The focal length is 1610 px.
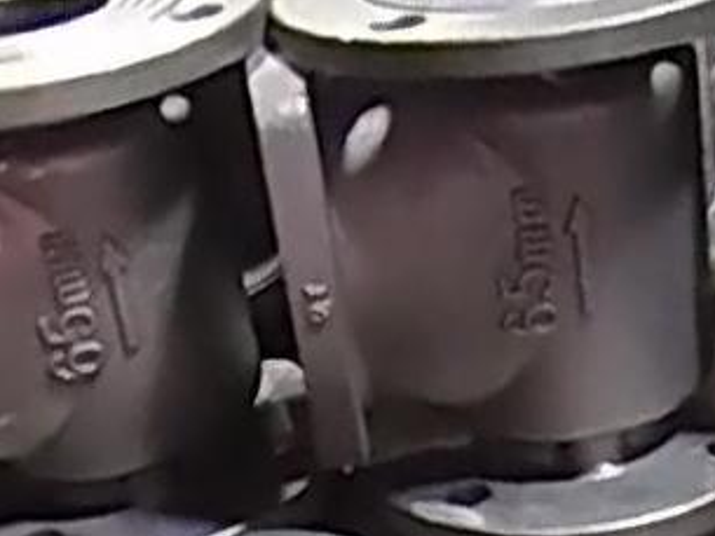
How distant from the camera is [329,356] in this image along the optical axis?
0.58 metres

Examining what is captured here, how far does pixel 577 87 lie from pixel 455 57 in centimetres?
4.9

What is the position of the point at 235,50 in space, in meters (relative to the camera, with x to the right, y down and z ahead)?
(-0.044, -0.080, 0.606)

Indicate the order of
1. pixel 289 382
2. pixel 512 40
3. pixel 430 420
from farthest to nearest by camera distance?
1. pixel 289 382
2. pixel 430 420
3. pixel 512 40

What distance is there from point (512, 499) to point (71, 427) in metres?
0.18

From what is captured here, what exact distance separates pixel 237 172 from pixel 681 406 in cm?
20.1

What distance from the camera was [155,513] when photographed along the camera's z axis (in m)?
0.65

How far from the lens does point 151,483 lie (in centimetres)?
66.2

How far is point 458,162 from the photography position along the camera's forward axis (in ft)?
1.89

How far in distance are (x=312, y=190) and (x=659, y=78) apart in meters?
0.14

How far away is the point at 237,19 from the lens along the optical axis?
24.14 inches

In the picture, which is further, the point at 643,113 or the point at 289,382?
the point at 289,382

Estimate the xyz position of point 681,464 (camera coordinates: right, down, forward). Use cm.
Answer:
(12.8, 7.7, 62.7)

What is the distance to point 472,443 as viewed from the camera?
2.090 feet

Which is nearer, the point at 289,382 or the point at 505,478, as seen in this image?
the point at 505,478

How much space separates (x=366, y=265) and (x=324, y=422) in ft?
0.20

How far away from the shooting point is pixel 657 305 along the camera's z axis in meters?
0.60

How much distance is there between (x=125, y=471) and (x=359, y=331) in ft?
0.41

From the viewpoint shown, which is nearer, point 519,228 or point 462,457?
point 519,228

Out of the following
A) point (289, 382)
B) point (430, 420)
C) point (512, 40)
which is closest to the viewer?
point (512, 40)

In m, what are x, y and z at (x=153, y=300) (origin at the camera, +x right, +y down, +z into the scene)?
(-0.076, 0.013, 0.613)

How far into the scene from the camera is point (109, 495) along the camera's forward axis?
66.0 centimetres

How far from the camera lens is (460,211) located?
584 mm
